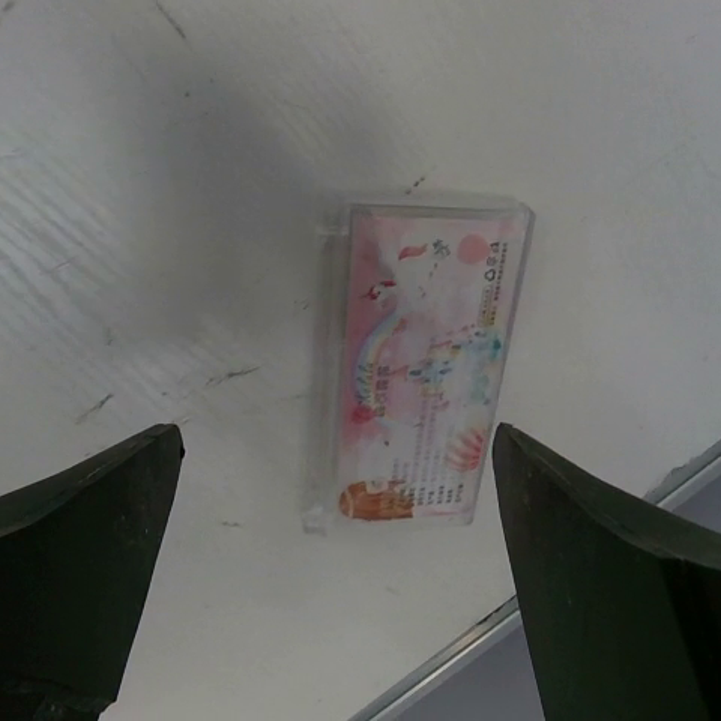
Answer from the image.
Figure out whether the small pink-white packet lies left or right of the hand.
Answer: Looks like right.
Would the gripper still be short of the small pink-white packet after advancing 7 centimetres in the direction it points?
Answer: No.
